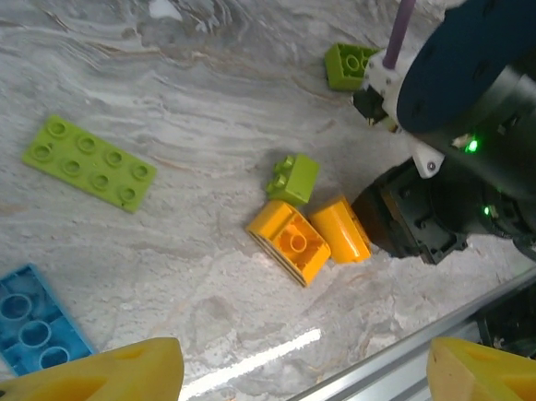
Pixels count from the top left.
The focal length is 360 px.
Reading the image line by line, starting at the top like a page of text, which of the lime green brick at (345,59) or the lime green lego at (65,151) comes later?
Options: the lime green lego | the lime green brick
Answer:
the lime green lego
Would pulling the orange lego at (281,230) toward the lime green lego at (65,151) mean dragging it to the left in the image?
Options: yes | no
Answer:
yes
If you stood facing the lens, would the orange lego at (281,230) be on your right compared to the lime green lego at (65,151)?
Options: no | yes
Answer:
no
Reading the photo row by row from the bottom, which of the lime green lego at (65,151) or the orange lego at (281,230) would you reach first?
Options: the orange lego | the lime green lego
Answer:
the orange lego
